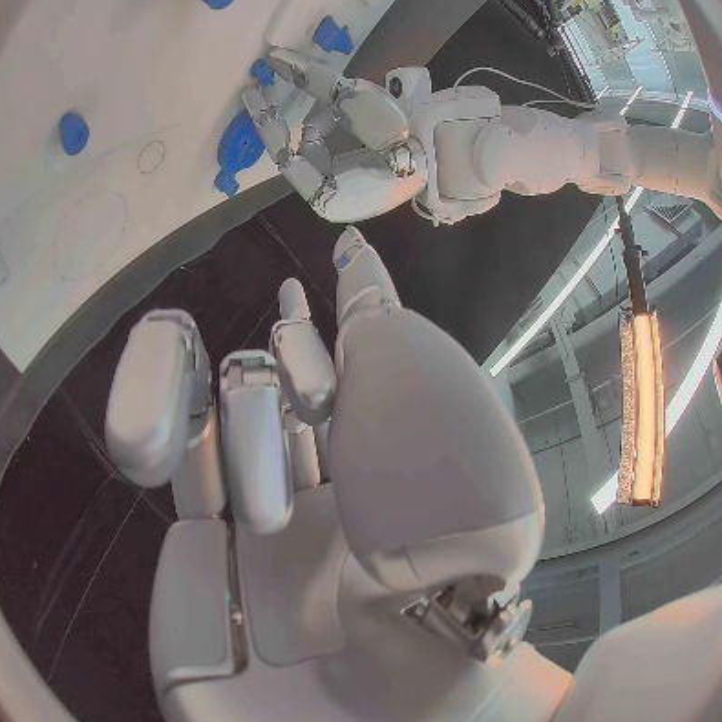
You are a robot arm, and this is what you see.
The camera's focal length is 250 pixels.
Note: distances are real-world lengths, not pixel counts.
<question>How far is the spot at pixel <253, 298> located from the spot at pixel <552, 434>?</question>
<answer>2.88 meters</answer>
<question>closer one? the spot at pixel <554, 439> / the spot at pixel <538, 373></question>
<answer>the spot at pixel <554, 439></answer>
<question>quick check: the spot at pixel <538, 424> or the spot at pixel <200, 119> closer to cam?</question>
<answer>the spot at pixel <200, 119></answer>
<question>distance camera the spot at pixel <273, 178></question>
<answer>0.34 meters</answer>
<question>Can you tell how far the spot at pixel <253, 298> is from the camera?</question>
<answer>0.87 meters</answer>
<question>The spot at pixel <552, 434> is how far from the camera?</question>
<answer>2.15 meters</answer>
